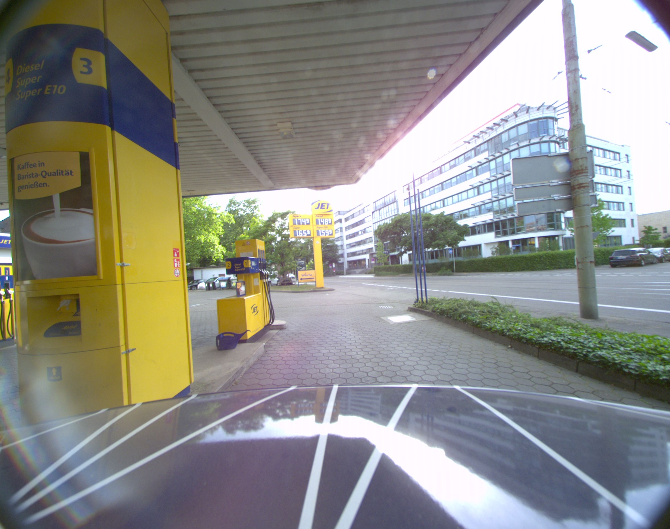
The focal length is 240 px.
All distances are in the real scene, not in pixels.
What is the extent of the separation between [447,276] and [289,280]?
18.8 metres

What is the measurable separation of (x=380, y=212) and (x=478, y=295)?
52675mm

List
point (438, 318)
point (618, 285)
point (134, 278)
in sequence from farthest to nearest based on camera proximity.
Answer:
1. point (618, 285)
2. point (438, 318)
3. point (134, 278)

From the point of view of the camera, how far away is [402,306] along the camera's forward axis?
10.5 metres

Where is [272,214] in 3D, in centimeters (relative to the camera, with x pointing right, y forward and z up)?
(-732, 2716, 613)

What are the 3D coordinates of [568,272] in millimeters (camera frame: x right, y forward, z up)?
(21159, 21459, -473)

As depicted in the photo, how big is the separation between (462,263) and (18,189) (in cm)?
3561

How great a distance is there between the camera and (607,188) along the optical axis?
41.7 m

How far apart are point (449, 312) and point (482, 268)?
89.6 feet

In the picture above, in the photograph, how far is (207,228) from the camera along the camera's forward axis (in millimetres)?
36918

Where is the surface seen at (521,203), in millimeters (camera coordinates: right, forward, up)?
(4904, 6234, 1680)

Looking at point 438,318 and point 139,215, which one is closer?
point 139,215

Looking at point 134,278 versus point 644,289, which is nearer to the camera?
point 134,278

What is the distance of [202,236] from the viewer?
115 ft

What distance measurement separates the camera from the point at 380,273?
4248cm

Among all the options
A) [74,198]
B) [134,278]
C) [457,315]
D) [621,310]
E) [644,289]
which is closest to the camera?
[74,198]

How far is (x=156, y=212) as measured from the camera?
8.07 ft

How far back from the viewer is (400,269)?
44.1 metres

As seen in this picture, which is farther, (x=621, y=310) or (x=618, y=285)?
(x=618, y=285)

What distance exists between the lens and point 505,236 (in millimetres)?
33927

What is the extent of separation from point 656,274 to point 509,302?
577 inches

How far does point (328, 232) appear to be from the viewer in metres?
21.2

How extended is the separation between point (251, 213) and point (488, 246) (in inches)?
1973
